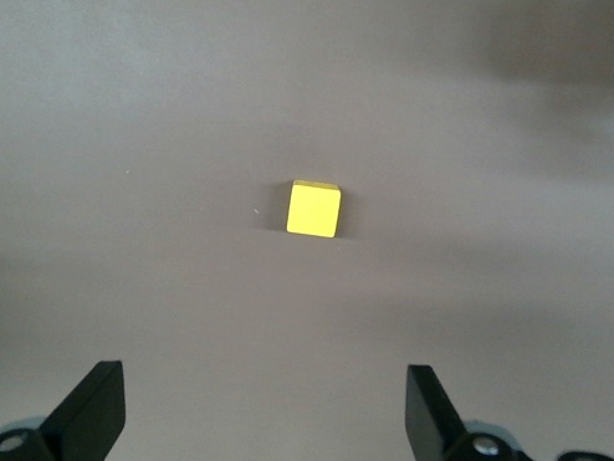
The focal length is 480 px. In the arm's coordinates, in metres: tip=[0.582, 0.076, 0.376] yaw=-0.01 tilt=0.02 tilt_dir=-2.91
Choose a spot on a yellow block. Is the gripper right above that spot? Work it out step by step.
Yellow block: at (313, 213)
Spot straight below the gripper: (295, 219)
Error right in the picture ~ 0.018 m
Error up in the picture ~ 0.007 m
Picture right, in the arm's axes = (cos(yaw), sin(yaw)) = (cos(-0.01), sin(-0.01)) = (1.000, -0.010)
Picture up, in the arm's axes = (-sin(yaw), cos(yaw)) = (0.010, 1.000)
Move = error right * picture right + error up * picture up = 0.018 * (1.000, -0.010) + 0.007 * (0.010, 1.000) = (0.018, 0.007) m
New position = tip + move = (0.582, 0.076) + (0.018, 0.007) = (0.600, 0.083) m
Distance to move = sqrt(0.018**2 + 0.007**2) = 0.019 m
Lined up (within 0.02 m)? 0.019 < 0.02, so yes
